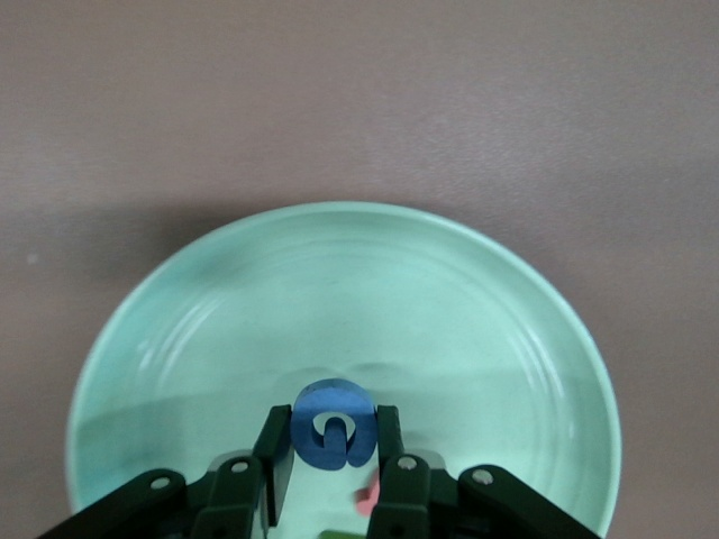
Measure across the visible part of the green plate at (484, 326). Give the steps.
Physical size ~ 17.8 cm
Opposite edges: (92, 350), (605, 374)
Size in the image = sqrt((605 - 92)**2 + (374 - 350)**2) = 514 px
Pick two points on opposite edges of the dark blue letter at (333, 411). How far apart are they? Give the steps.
Physical size ~ 3.2 cm
Opposite edges: (333, 378), (333, 469)
Size in the image = 469 - 378 = 91 px
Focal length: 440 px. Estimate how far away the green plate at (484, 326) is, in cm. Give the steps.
Distance = focal length * physical size / size in the image = 440 * 17.8 / 514 = 15.2 cm
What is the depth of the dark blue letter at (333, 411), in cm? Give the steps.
Distance = focal length * physical size / size in the image = 440 * 3.2 / 91 = 15.5 cm
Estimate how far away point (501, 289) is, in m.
0.161
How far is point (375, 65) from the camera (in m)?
0.159
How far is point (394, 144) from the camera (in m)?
0.163
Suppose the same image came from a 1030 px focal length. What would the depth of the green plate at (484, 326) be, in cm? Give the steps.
Distance = focal length * physical size / size in the image = 1030 * 17.8 / 514 = 35.7 cm
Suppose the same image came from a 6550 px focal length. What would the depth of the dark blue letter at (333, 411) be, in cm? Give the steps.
Distance = focal length * physical size / size in the image = 6550 * 3.2 / 91 = 230.3 cm
